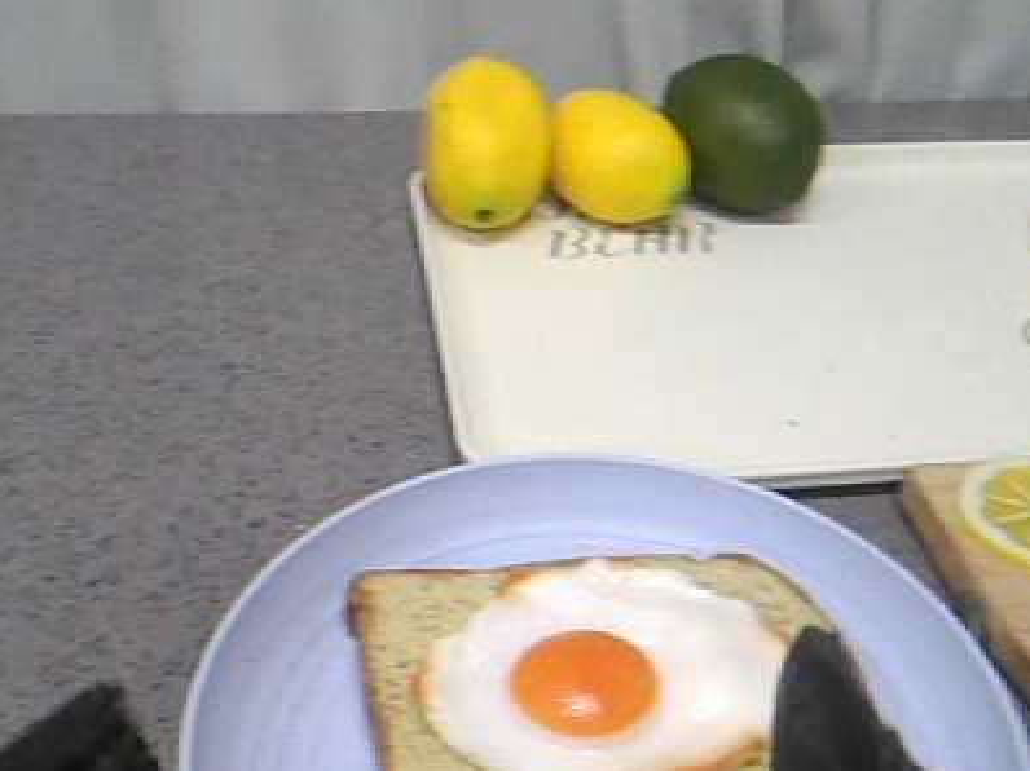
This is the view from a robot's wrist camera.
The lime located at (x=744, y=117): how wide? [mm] 62 millimeters or so.
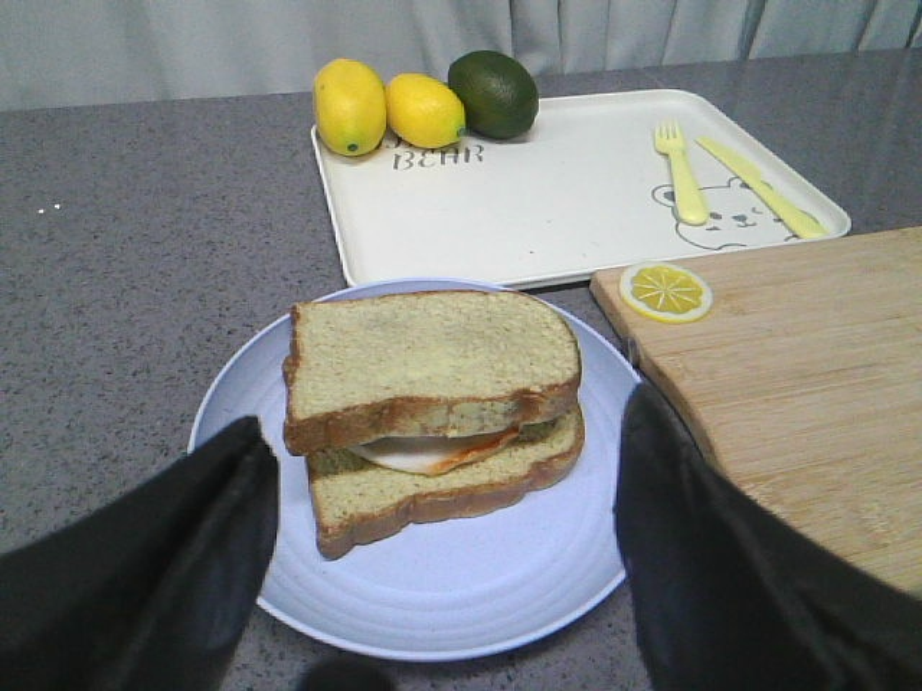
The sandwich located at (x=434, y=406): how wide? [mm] 134 millimeters or so.
